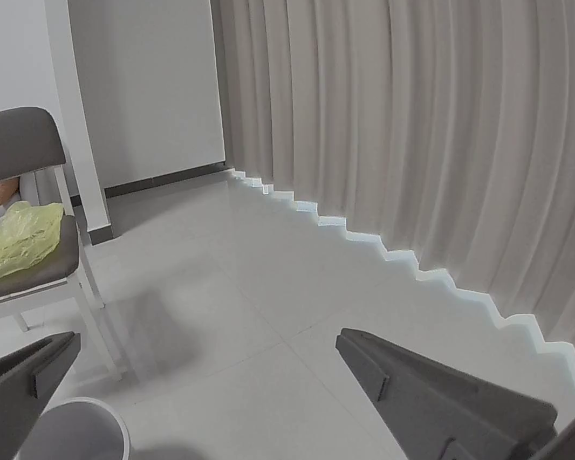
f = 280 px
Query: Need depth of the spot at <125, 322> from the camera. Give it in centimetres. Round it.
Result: 89
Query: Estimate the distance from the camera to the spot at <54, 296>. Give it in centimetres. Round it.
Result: 49
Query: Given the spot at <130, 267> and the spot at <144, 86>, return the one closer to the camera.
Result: spot at <130, 267>
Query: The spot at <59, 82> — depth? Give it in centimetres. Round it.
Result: 91
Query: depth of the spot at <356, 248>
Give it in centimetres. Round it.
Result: 139
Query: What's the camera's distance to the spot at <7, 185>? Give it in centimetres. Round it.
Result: 86
